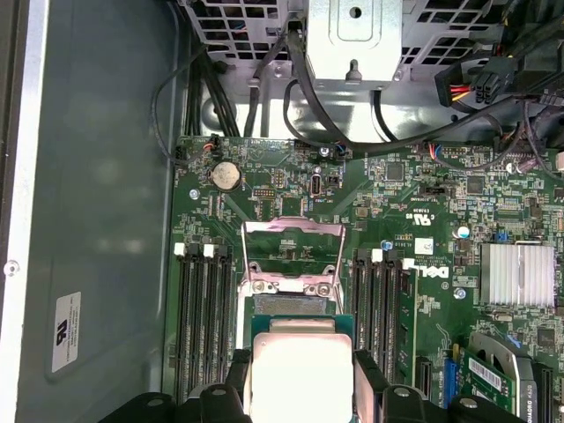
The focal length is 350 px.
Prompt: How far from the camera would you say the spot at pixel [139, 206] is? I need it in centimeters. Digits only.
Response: 21.1

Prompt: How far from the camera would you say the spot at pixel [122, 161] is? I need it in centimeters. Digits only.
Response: 18.5

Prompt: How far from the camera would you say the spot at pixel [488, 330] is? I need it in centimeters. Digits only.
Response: 24.5

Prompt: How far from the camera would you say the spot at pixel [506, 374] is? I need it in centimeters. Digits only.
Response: 18.5

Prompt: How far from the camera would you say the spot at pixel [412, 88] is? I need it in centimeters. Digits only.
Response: 27.0

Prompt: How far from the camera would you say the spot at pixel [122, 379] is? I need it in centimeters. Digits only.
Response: 20.0

